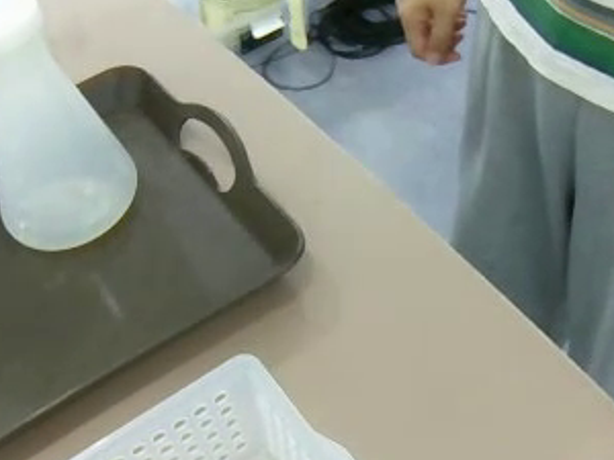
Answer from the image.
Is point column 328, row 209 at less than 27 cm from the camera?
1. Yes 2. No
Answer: 2
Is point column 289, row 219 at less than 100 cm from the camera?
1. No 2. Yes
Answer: 2
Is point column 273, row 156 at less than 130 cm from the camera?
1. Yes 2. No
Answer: 1
